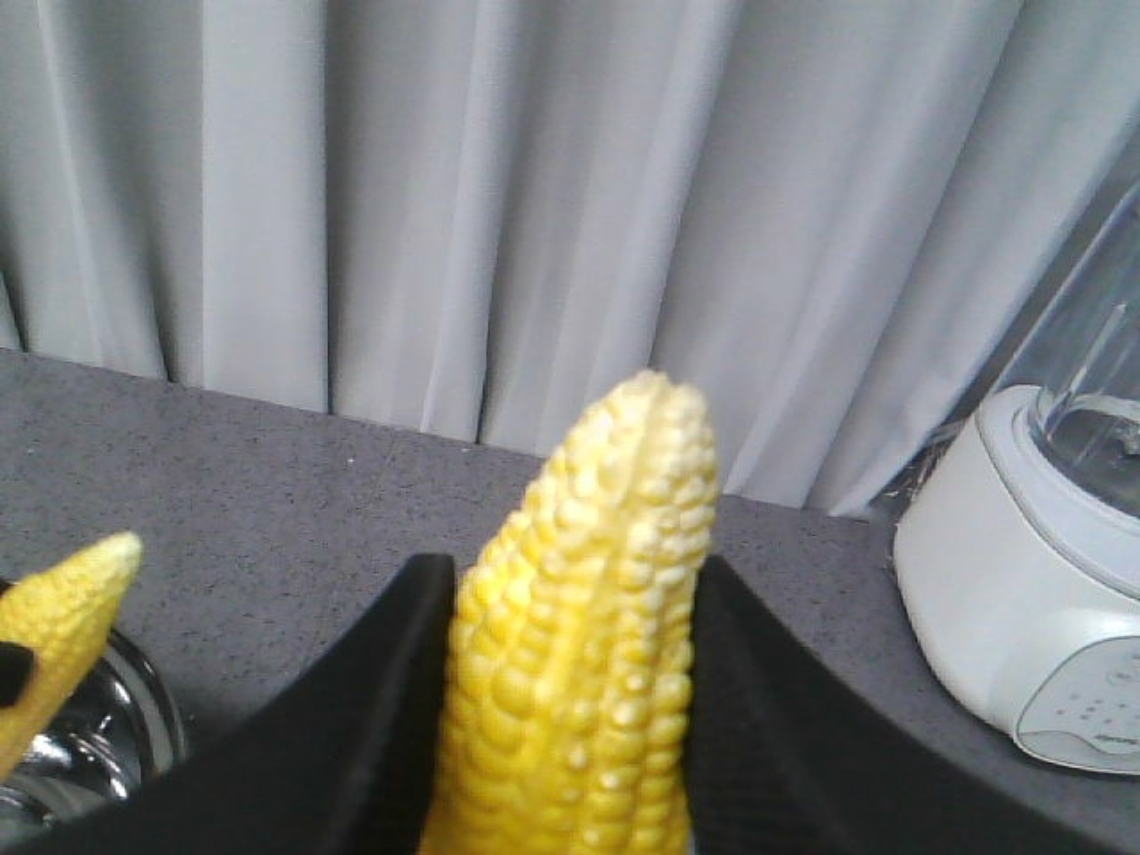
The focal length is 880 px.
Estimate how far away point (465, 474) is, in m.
0.660
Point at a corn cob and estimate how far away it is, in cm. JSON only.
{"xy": [563, 722], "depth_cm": 10.1}
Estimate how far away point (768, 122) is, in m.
0.565
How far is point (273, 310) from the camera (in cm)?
66.6
